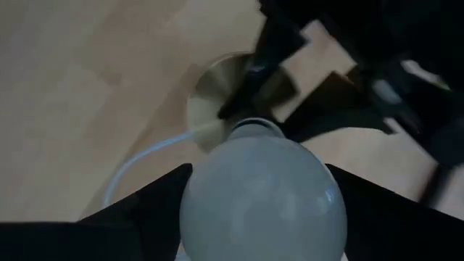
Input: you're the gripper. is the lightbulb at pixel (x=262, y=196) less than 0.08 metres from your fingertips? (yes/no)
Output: Yes
